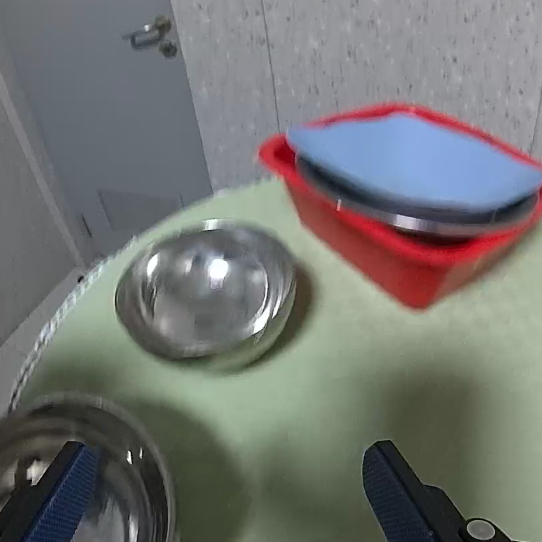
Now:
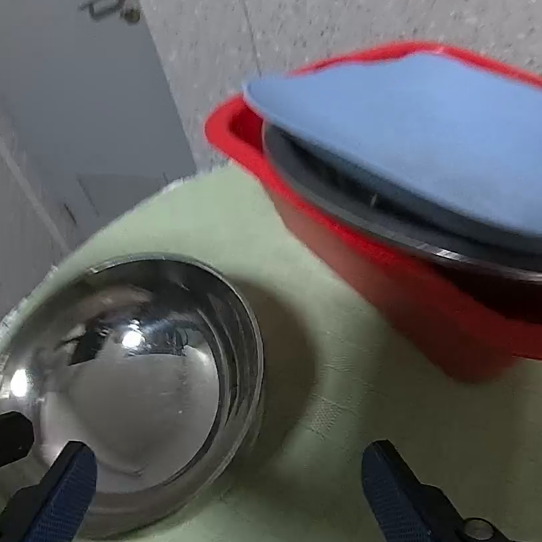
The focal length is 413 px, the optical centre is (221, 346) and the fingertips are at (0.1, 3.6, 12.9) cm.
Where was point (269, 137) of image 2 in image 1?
[299, 163]
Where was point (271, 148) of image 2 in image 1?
[300, 168]
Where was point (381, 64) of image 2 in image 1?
[370, 121]
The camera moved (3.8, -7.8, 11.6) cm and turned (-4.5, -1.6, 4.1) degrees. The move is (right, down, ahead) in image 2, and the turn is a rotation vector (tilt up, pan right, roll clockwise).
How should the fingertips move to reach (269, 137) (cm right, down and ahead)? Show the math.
Match in image 1: (299, 163)
Lens distortion: too large to triangulate
Estimated depth ~ 16.4 cm
Right of the camera ~ 2.1 cm
Down from the camera ~ -9.2 cm
Offset = (right, down, depth) - fingertips = (2.1, -9.2, 16.4) - (0.1, 3.6, 12.9) = (2.0, -12.8, 3.5) cm
Would closing now pinch that exact spot? no
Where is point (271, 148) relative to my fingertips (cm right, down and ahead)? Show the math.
Match in image 1: (300, 168)
Lens distortion: too large to triangulate
Estimated depth ~ 15.8 cm
Right of the camera ~ 2.1 cm
Down from the camera ~ -8.3 cm
Offset = (right, down, depth) - fingertips = (2.1, -8.3, 15.8) - (0.1, 3.6, 12.9) = (2.0, -11.9, 2.9) cm
Would closing now pinch that exact spot? no
